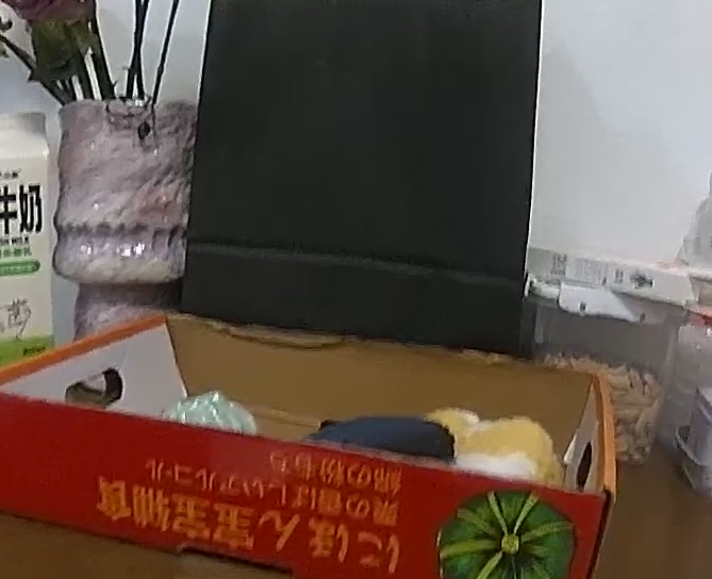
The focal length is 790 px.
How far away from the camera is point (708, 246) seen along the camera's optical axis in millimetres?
590

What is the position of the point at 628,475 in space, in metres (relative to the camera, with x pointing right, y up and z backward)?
(0.193, -0.123, -0.523)

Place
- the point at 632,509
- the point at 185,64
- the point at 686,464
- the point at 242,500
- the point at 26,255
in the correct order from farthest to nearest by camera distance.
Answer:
1. the point at 185,64
2. the point at 26,255
3. the point at 686,464
4. the point at 632,509
5. the point at 242,500

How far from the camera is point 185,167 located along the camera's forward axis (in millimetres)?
606

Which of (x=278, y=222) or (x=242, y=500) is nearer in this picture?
(x=242, y=500)

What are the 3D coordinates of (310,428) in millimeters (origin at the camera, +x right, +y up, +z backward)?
(-33, -100, -567)

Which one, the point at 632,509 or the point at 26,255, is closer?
the point at 632,509

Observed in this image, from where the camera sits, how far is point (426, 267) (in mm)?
551

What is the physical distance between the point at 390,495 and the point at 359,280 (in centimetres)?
26.0

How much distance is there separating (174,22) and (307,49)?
0.195 metres

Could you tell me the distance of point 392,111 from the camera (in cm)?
54.6

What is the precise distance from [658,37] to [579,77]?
0.077 metres

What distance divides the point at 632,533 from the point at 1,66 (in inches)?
28.07

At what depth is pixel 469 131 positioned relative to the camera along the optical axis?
52.9 centimetres

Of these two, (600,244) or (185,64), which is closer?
(600,244)

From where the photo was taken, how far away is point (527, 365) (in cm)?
52.2

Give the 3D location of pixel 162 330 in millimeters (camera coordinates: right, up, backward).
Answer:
(-144, -28, -581)

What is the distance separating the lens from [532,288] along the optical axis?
0.540 m

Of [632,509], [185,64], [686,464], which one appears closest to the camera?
[632,509]

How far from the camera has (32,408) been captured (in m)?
0.366

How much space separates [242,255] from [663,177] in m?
0.343

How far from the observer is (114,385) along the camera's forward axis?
1.675 ft

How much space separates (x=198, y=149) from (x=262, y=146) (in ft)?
0.166
